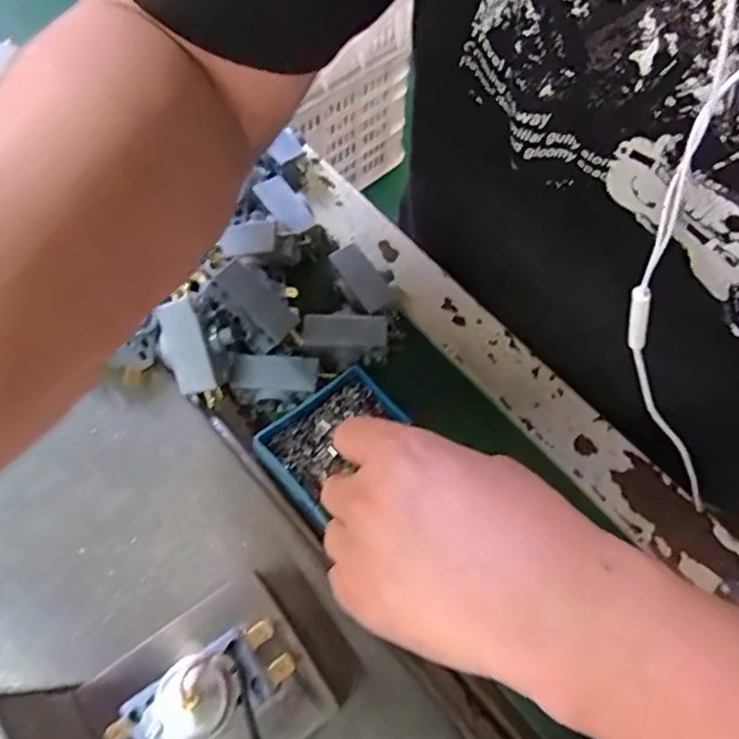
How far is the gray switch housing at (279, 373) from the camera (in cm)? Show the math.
Edge pixels: (231, 371), (318, 375)
Physical size ≈ 4.7 cm
Size in the image = √((318 - 231)² + (375 - 371)²) = 87 px
Focal length ≈ 620 px
Distance = focal length · physical size / size in the image = 620 · 4.7 / 87 = 33.5 cm
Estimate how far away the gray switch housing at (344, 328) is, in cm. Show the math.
Edge pixels: (301, 330), (387, 332)
Physical size ≈ 4.8 cm
Size in the image = √((387 - 301)² + (332 - 330)²) = 86 px
Distance = focal length · physical size / size in the image = 620 · 4.8 / 86 = 34.6 cm
